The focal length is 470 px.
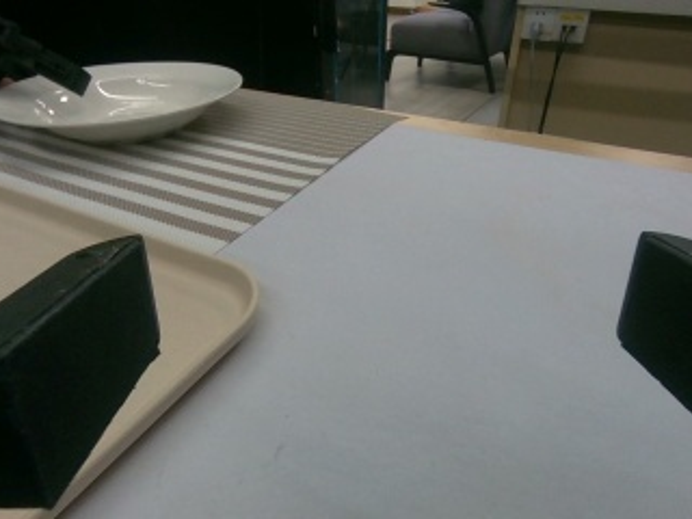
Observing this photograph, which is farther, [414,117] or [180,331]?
[414,117]

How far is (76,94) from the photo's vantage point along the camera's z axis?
1.405 ft

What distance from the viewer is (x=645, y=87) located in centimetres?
128.9

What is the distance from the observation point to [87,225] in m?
0.272

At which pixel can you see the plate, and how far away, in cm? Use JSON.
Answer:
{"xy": [124, 98], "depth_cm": 48.7}

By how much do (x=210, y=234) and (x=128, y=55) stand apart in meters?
1.091

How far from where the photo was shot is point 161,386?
182mm

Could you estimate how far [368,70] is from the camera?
2.018m

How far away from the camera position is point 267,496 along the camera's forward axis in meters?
0.148

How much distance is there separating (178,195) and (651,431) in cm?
29.4

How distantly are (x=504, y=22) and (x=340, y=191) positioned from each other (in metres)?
3.247

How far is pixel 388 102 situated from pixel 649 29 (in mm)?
1957

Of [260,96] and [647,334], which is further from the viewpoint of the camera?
[260,96]

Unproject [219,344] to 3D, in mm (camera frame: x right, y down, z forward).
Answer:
(-50, 34, 185)

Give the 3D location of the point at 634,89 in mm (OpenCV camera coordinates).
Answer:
(816, -479, 1304)

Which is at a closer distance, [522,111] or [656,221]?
[656,221]

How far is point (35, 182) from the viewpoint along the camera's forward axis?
1.127ft

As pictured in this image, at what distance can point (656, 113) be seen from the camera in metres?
1.303
